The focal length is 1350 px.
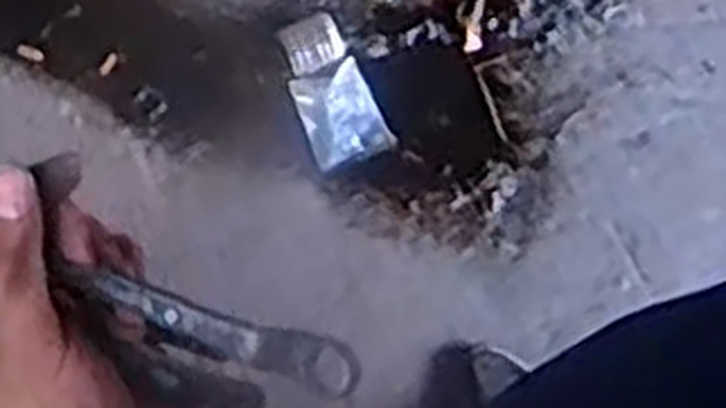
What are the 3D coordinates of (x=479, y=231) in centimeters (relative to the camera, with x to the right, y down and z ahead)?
(14.2, 3.3, 169.1)

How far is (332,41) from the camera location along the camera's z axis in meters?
1.70

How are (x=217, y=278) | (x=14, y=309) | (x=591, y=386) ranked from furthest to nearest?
(x=217, y=278)
(x=591, y=386)
(x=14, y=309)

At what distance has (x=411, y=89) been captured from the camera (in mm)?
1718

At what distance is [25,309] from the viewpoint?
17.68 inches

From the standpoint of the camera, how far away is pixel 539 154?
5.591ft

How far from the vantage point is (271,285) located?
1.67 meters

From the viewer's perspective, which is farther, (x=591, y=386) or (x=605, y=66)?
(x=605, y=66)

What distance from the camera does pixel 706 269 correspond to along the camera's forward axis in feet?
5.48

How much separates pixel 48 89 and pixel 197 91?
0.19 metres

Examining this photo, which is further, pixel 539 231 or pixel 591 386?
pixel 539 231

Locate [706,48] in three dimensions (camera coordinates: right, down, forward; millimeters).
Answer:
(430, -196, 1741)

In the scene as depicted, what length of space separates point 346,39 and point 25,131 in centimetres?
42.0

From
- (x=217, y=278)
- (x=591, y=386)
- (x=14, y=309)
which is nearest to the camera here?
(x=14, y=309)

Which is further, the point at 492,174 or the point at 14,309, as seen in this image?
the point at 492,174

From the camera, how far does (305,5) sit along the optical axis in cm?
171.8

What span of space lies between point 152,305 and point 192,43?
124.5 centimetres

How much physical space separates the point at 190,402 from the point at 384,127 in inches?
47.85

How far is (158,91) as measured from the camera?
5.567ft

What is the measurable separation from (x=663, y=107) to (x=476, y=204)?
26.2cm

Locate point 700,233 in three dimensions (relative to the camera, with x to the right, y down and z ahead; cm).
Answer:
(40.4, 3.5, 167.7)

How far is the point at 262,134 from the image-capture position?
1691 millimetres

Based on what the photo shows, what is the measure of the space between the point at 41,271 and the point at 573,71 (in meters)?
1.34
